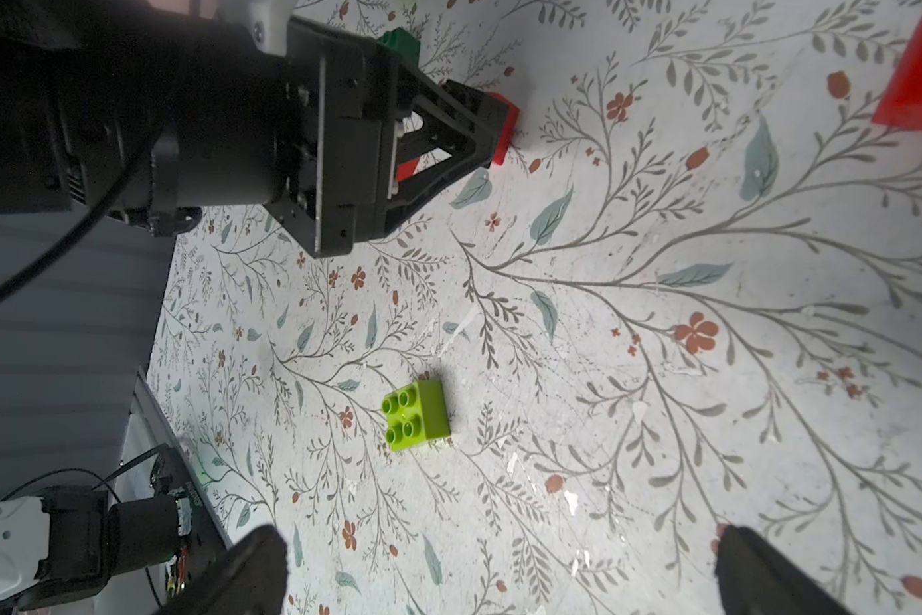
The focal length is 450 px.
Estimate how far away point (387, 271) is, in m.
0.32
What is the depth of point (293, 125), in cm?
16.8
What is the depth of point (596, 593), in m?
0.20
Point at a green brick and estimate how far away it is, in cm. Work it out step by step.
Position in the image: (413, 408)
Edges: (387, 419), (446, 409)
Apparent span = √((446 - 387)² + (419 - 409)²) = 60 px
Real span ≈ 3.6 cm
Depth = focal length × real span / apparent span = 450 × 3.6 / 60 = 27.0 cm
